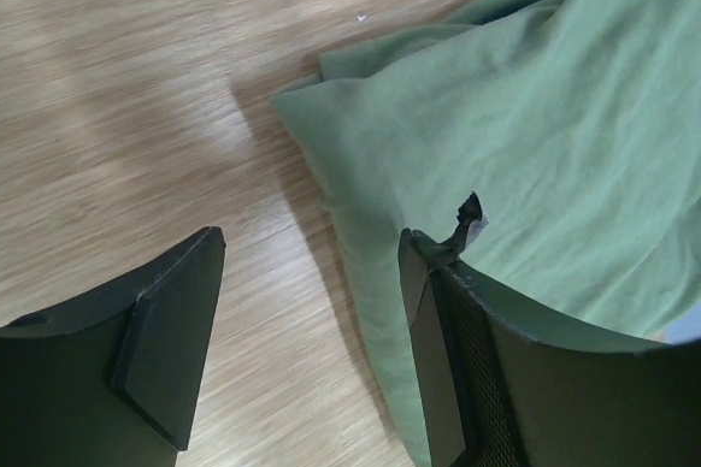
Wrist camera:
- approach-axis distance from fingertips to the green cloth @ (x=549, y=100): 65 mm
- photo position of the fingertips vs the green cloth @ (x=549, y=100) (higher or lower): lower
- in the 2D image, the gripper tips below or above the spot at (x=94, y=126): below
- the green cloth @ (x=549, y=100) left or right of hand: right
